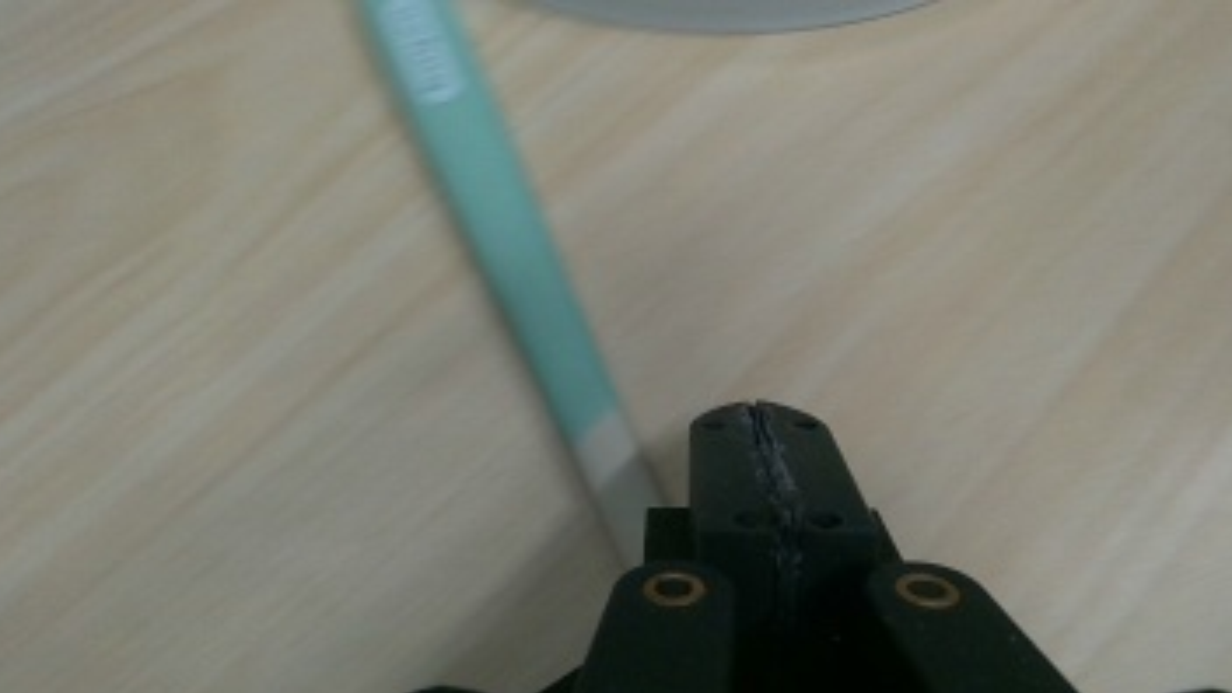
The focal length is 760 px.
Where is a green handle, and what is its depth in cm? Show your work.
Pixel: (502, 264)
Endpoints: (460, 225), (530, 193)
Span in the image = √((530 − 460)² + (225 − 193)²) = 77 px
Actual span ≈ 1.3 cm
Depth = focal length × actual span / span in the image = 760 × 1.3 / 77 = 12.8 cm
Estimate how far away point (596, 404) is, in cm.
11.9
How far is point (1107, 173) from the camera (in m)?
0.135
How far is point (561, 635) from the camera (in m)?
0.108
